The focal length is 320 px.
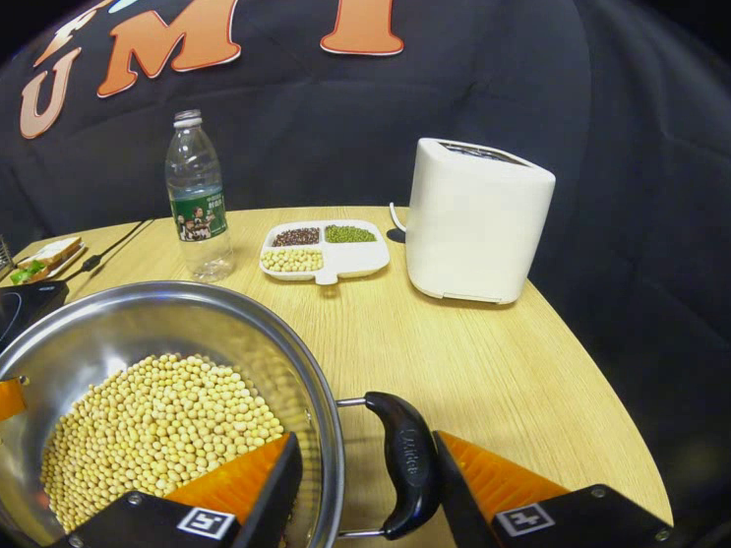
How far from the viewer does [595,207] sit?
0.574 metres

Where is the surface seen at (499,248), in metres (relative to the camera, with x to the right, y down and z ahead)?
(0.124, -0.029, 0.275)

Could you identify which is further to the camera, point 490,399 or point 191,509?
point 490,399

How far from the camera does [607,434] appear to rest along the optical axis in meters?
0.163

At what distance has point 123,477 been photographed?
108 mm

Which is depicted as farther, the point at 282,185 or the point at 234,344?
the point at 282,185

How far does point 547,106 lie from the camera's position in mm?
531

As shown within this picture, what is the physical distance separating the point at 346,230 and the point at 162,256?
280mm

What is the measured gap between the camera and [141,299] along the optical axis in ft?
0.638

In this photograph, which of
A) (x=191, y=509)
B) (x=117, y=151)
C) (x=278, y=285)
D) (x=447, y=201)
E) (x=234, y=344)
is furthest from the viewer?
(x=117, y=151)

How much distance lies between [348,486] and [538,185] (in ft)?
0.975

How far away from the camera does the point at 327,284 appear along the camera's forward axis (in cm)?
34.0

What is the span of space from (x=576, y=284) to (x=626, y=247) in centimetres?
17.8

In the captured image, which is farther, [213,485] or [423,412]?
[423,412]

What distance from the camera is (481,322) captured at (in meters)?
0.291

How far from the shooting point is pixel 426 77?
512 mm

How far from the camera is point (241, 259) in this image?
0.393 meters

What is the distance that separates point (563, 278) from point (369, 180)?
54.3cm

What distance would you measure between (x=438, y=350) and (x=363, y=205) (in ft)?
1.538

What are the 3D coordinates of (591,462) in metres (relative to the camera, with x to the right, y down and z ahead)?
(0.166, 0.147, 0.142)

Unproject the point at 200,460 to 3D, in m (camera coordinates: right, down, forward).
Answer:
(-0.099, 0.122, 0.136)

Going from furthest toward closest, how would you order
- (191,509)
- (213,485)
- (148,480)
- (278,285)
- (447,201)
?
(278,285) > (447,201) > (148,480) > (213,485) > (191,509)

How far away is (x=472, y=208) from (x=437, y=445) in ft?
0.708
